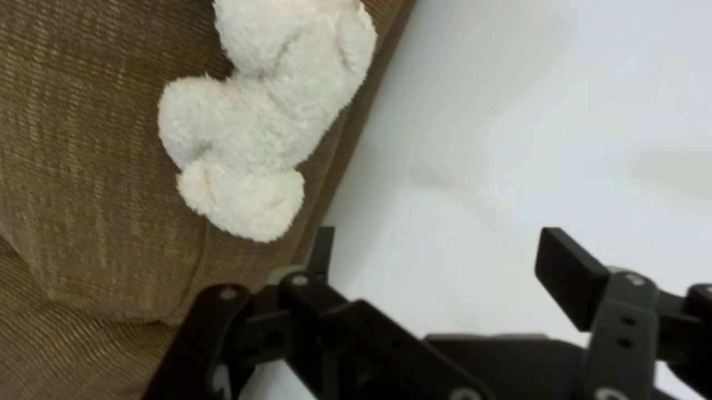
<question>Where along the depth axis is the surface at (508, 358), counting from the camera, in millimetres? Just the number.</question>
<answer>89</answer>
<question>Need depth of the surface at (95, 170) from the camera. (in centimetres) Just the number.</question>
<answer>29</answer>
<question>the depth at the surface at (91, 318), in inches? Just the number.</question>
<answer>14</answer>
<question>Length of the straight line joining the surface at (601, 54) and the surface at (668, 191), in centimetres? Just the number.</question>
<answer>13</answer>
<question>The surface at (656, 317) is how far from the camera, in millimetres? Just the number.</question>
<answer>93</answer>
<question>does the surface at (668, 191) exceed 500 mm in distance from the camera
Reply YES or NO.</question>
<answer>NO</answer>
